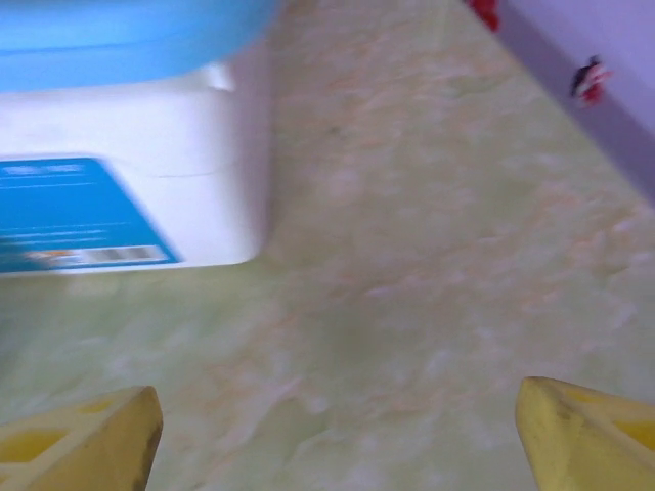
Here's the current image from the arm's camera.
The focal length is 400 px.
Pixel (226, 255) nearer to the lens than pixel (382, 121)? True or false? True
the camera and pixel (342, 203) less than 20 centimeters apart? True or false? False
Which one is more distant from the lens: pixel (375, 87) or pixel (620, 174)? pixel (375, 87)
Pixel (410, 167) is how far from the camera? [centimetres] 30.4
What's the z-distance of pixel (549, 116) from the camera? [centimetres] 33.1
